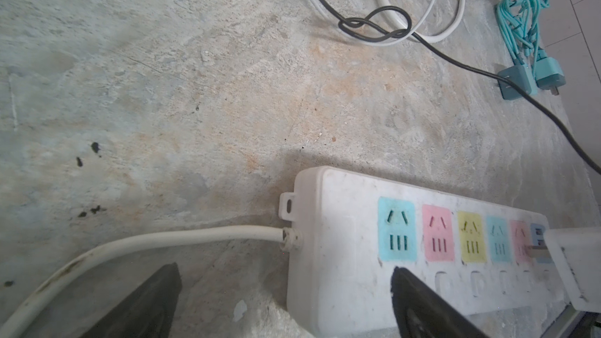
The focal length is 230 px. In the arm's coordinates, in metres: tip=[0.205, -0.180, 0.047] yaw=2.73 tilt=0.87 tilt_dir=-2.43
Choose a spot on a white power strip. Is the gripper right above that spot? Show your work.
White power strip: pixel (346, 245)
Spot straight below the gripper: (247, 261)
Offset right in the image: about 0.044 m
Offset up in the image: about 0.007 m
Image right, in the arm's axes = (cos(yaw), sin(yaw)) = (cos(2.73), sin(2.73)) = (-0.916, 0.400)
Image up, in the arm's axes = (-sin(yaw), cos(yaw)) = (-0.400, -0.916)
Move = offset right * image right + offset up * image up = 0.044 * (-0.916, 0.400) + 0.007 * (-0.400, -0.916) = (-0.043, 0.011) m
Target = tip + move = (0.205, -0.180) + (-0.043, 0.011) = (0.162, -0.169) m
Length of the move = sqrt((-0.043)^2 + 0.011^2) = 0.044 m
Lined up (within 0.02 m)? 0.044 >= 0.02, so no
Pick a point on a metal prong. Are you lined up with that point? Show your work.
Metal prong: pixel (537, 249)
Spot straight below the gripper: (247, 261)
Offset right in the image: about 0.276 m
Offset up in the image: about -0.007 m (measured in the arm's xy plane; from this camera angle, the point appears above the landing spot)
Image right, in the arm's axes = (cos(yaw), sin(yaw)) = (cos(2.73), sin(2.73)) = (-0.916, 0.400)
Image up, in the arm's axes = (-sin(yaw), cos(yaw)) = (-0.400, -0.916)
Move = offset right * image right + offset up * image up = 0.276 * (-0.916, 0.400) + (-0.007) * (-0.400, -0.916) = (-0.250, 0.117) m
Target = tip + move = (0.205, -0.180) + (-0.250, 0.117) = (-0.045, -0.063) m
Length of the move = sqrt((-0.250)^2 + 0.117^2) = 0.276 m
Lined up (within 0.02 m)? 0.276 >= 0.02, so no
